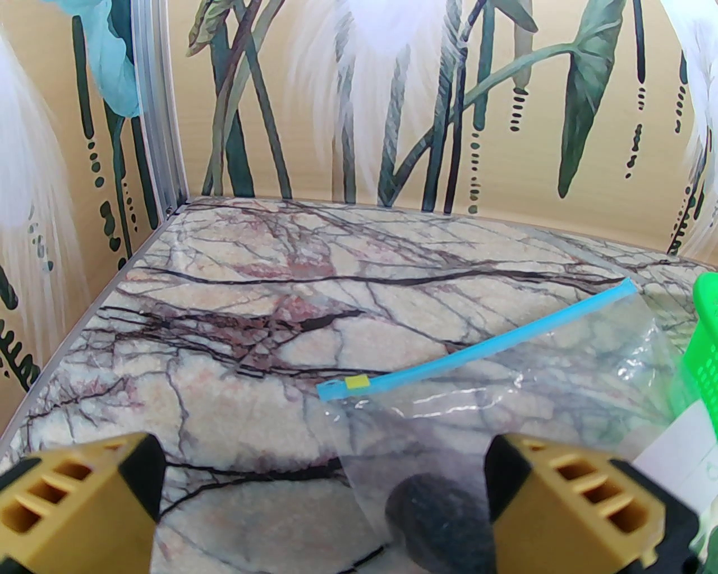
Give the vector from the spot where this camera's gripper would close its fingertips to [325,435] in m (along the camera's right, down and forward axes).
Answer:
(0.004, 0.046, 0.112)

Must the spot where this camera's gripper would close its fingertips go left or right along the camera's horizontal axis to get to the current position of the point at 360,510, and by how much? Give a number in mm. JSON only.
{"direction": "right", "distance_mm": 23}

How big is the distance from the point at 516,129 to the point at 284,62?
278 millimetres

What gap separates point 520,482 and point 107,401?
0.245 meters

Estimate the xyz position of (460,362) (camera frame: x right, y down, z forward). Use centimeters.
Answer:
(9.3, 6.0, 24.5)

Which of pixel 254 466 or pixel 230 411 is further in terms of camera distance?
pixel 230 411

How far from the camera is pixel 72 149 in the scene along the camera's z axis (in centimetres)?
29.7

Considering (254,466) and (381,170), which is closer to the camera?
(254,466)

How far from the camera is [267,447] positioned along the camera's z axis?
19.7 cm

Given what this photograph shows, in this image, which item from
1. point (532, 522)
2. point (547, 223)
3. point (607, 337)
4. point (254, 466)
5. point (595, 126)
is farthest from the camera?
point (547, 223)

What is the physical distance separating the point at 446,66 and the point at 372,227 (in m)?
0.201

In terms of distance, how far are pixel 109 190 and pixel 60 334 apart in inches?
6.85

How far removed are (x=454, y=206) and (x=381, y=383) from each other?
28.9 cm

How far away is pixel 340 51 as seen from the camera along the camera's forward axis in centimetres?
35.5

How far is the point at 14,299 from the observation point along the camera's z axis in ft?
0.796

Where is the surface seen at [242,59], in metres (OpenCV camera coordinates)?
(-0.099, -0.253, 0.374)

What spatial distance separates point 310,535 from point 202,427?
9.3 centimetres

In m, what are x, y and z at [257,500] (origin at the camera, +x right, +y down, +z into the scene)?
(-0.037, 0.119, 0.170)

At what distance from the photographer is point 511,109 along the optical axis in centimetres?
35.4

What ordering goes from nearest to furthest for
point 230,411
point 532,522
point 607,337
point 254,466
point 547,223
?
point 532,522 < point 254,466 < point 230,411 < point 607,337 < point 547,223

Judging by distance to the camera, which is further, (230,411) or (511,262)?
(511,262)

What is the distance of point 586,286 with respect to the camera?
0.310m

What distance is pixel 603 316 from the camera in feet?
0.898

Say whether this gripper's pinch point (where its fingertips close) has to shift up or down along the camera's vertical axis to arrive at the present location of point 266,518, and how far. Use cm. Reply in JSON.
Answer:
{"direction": "down", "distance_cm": 8.0}

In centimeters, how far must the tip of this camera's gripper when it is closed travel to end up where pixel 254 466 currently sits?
11.7

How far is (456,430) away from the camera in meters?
0.203

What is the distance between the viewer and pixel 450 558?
5.44 inches
